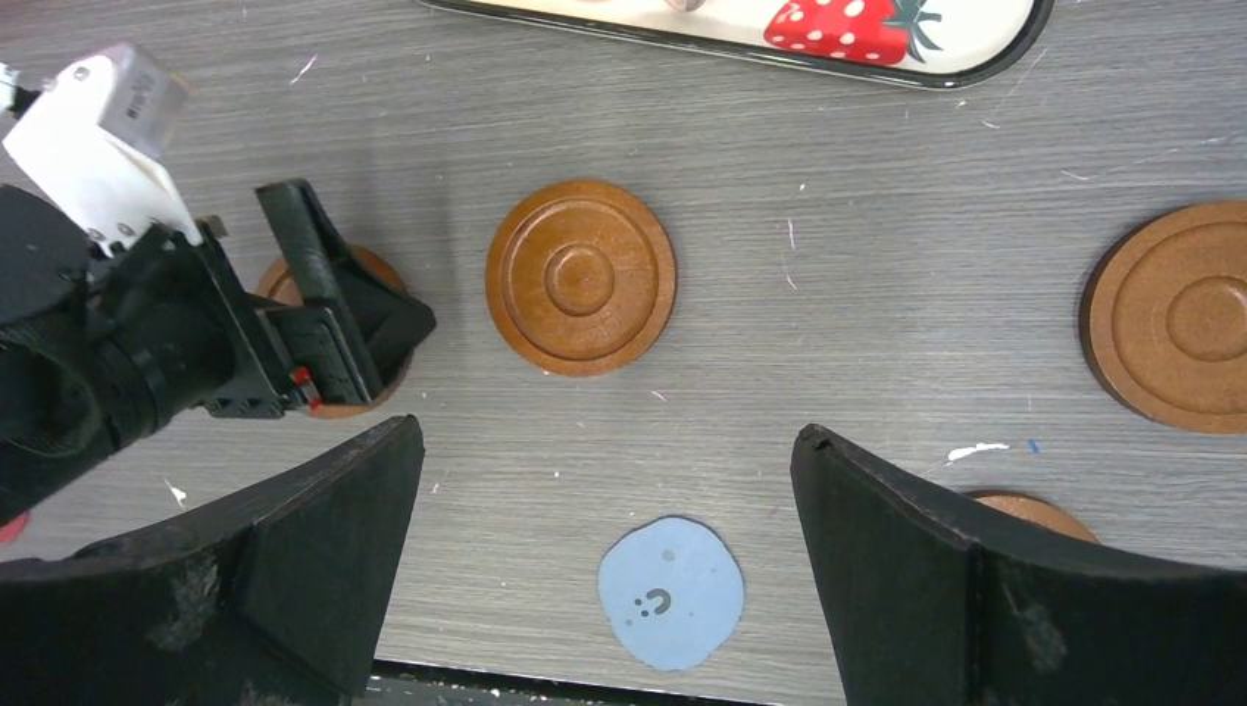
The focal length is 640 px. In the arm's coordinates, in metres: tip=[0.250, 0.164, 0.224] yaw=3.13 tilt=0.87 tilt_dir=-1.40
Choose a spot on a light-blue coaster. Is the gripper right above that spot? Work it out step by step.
Light-blue coaster: at (668, 574)
Spot straight below the gripper: (688, 385)
Offset right in the picture ≈ -0.011 m
Offset up in the picture ≈ -0.109 m
Picture right, in the arm's axes = (cos(yaw), sin(yaw)) = (cos(3.13), sin(3.13)) = (-1.000, 0.012)
Picture up, in the arm's axes = (-sin(yaw), cos(yaw)) = (-0.012, -1.000)
Move = offset right × picture right + offset up × picture up = -0.011 × (-1.000, 0.012) + (-0.109) × (-0.012, -1.000) = (0.012, 0.109) m
Target = tip + move = (0.250, 0.164) + (0.012, 0.109) = (0.262, 0.273) m
Length of the move = √(0.012² + 0.109²) = 0.110 m
Lined up (within 0.02 m)? 0.110 ≥ 0.02, so no
